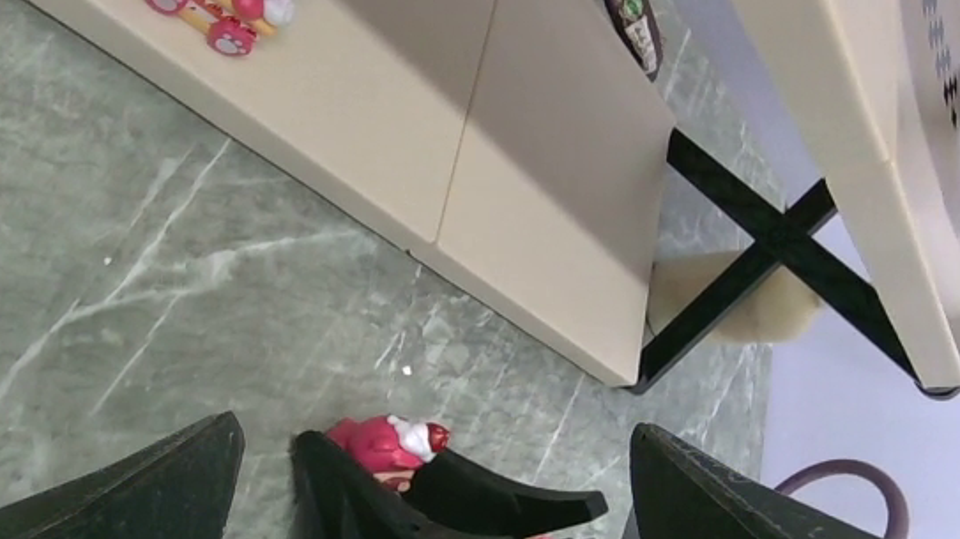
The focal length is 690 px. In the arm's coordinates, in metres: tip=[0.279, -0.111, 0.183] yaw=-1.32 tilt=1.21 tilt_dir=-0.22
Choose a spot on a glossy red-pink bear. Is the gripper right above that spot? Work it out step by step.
Glossy red-pink bear: pixel (393, 444)
Where the gripper would land: (95, 423)
Gap right in the image ~ 0.104 m
Gap up in the image ~ -0.007 m
Image right, in the arm's axes = (cos(yaw), sin(yaw)) = (cos(-1.32), sin(-1.32)) = (0.248, -0.969)
Image up, in the arm's axes = (-sin(yaw), cos(yaw)) = (0.969, 0.248)
Move = gap right * image right + gap up * image up = 0.104 * (0.248, -0.969) + (-0.007) * (0.969, 0.248) = (0.019, -0.103) m
New position = tip + move = (0.279, -0.111) + (0.019, -0.103) = (0.298, -0.214) m
Distance to move = sqrt(0.019**2 + (-0.103)**2) = 0.105 m
Lined up (within 0.02 m)? 0.105 >= 0.02, so no
